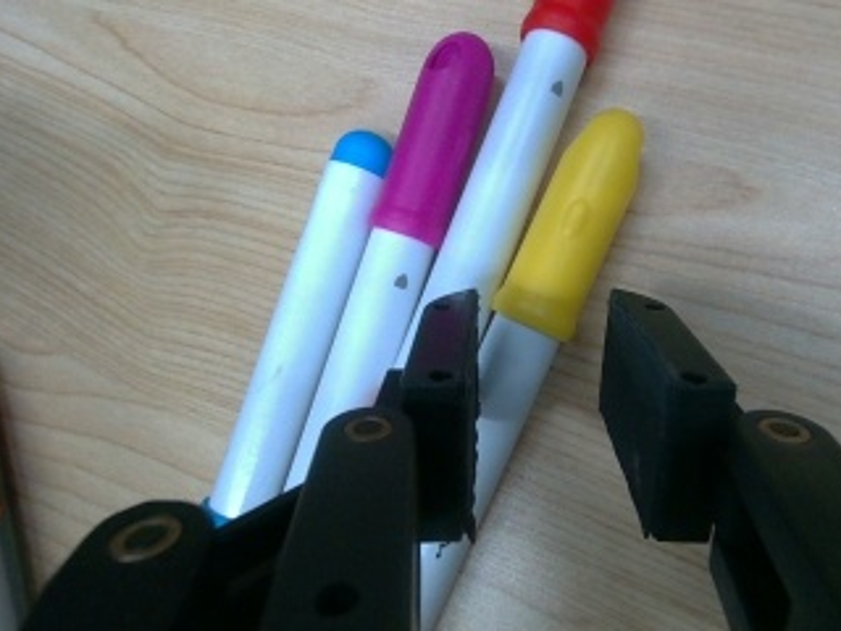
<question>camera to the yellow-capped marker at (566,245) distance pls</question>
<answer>11.1 cm.</answer>
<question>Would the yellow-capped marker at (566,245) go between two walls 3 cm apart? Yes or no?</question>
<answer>Yes.</answer>
